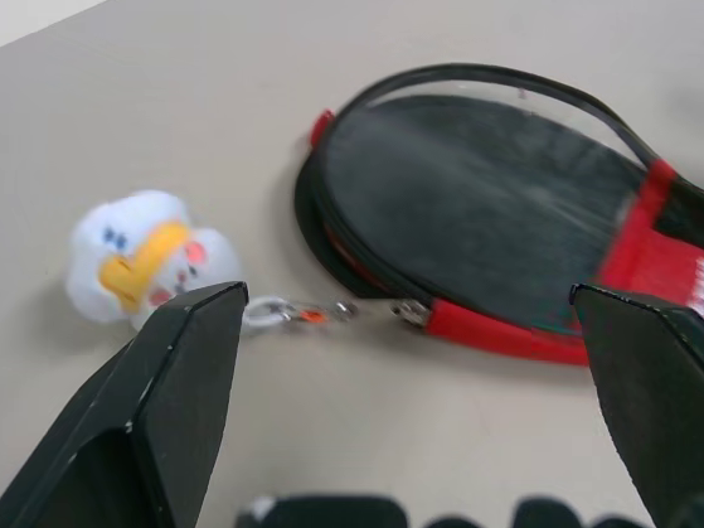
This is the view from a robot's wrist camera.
When you look at this picture and think about how far things are from the camera, which would you say is nearer, the round black-rubber table tennis paddle at [471, 204] or pixel [496, 103]?
A: pixel [496, 103] B: the round black-rubber table tennis paddle at [471, 204]
B: the round black-rubber table tennis paddle at [471, 204]
When you look at this picture and think about how far things are from the camera, which would you say is nearer, pixel [586, 313] or pixel [110, 377]?
A: pixel [110, 377] B: pixel [586, 313]
A: pixel [110, 377]
When you look at this picture and think about how far things are from the camera, which would you say is nearer, pixel [694, 228] or pixel [388, 97]?
A: pixel [694, 228] B: pixel [388, 97]
A: pixel [694, 228]
When you look at this picture and think about how far things are from the camera, which would you say is nearer, pixel [484, 260] or pixel [627, 456]?
A: pixel [627, 456] B: pixel [484, 260]
A: pixel [627, 456]
How far do you reckon the round black-rubber table tennis paddle at [471, 204] is from pixel [496, 103]?
A: 14.3 cm B: 8.1 cm
B: 8.1 cm
